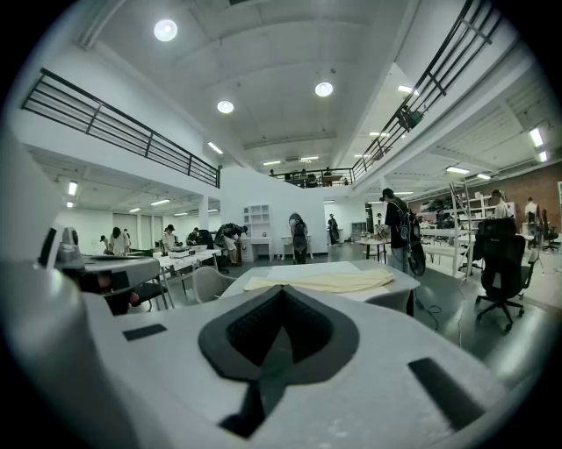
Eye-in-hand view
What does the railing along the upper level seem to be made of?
It seems to be made of dark metal.
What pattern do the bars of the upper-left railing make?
Parallel horizontal lines
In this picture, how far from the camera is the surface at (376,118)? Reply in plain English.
Approximately 4.15 metres.
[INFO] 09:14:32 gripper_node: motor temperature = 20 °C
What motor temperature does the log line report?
20 °C
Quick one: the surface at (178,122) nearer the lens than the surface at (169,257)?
No.
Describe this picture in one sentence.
A fisheye view from a gripper shows a large, bright workshop-like room with people standing around, tables, chairs and an upper level with railings.
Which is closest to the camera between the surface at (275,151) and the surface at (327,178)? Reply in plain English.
The surface at (327,178), I think.
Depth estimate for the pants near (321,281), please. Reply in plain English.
Somewhere near 0.80 metres.
